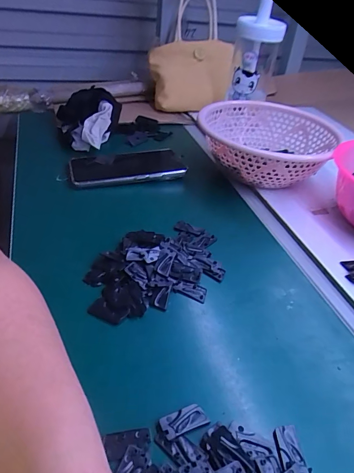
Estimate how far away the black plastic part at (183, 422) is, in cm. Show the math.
Edges: (160, 431), (204, 411)
Physical size ≈ 3.4 cm
Apparent size = √((204 − 160)² + (431 − 411)²) = 48 px
Focal length ≈ 360 px
Distance from the camera = focal length × physical size ÷ apparent size = 360 × 3.4 ÷ 48 = 25.5 cm
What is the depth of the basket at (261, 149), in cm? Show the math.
Edges: (202, 132), (341, 138)
Physical size ≈ 20.9 cm
Apparent size = √((341 − 202)² + (138 − 132)²) = 139 px
Distance from the camera = focal length × physical size ÷ apparent size = 360 × 20.9 ÷ 139 = 54.1 cm
